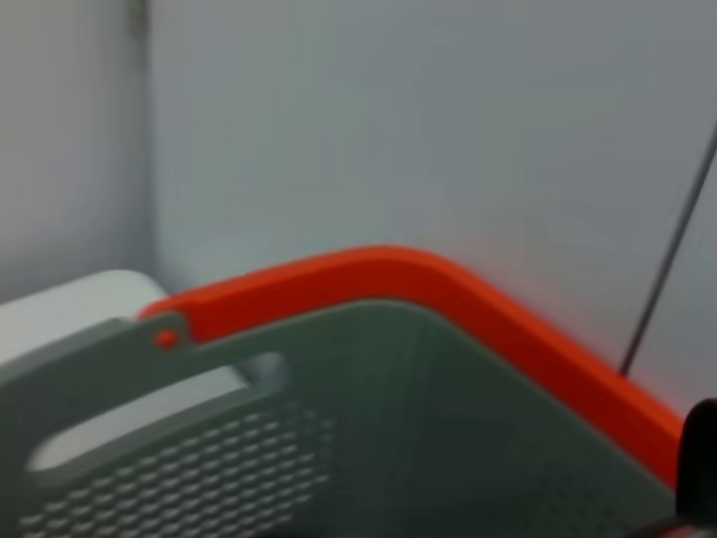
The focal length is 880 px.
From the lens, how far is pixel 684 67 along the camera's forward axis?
302mm

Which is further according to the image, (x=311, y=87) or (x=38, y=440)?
(x=311, y=87)

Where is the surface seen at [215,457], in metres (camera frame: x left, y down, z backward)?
(0.067, 0.089, -0.415)

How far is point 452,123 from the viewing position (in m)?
0.404

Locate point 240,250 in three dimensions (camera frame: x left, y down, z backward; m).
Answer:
(0.083, -0.013, -0.611)

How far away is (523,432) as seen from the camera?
0.390 m

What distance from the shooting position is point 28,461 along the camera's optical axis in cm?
34.3

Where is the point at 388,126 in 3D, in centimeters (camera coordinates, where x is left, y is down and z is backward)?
(-1.5, -7.2, -44.0)

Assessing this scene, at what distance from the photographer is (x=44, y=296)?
66.4 cm

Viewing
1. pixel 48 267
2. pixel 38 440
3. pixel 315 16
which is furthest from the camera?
pixel 48 267

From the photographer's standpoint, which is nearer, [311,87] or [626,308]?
[626,308]

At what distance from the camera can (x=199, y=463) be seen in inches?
16.17

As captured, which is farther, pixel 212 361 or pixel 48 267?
pixel 48 267

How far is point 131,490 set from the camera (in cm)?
39.0

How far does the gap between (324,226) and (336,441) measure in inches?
5.01

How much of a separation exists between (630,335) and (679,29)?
123mm

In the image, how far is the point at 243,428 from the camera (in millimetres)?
415

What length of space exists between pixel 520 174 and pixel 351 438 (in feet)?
0.551

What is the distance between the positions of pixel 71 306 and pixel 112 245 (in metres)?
0.082

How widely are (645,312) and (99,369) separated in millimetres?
213

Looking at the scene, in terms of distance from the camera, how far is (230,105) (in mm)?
558

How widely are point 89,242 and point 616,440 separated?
1.585 ft

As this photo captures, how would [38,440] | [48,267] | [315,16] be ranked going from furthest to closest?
1. [48,267]
2. [315,16]
3. [38,440]
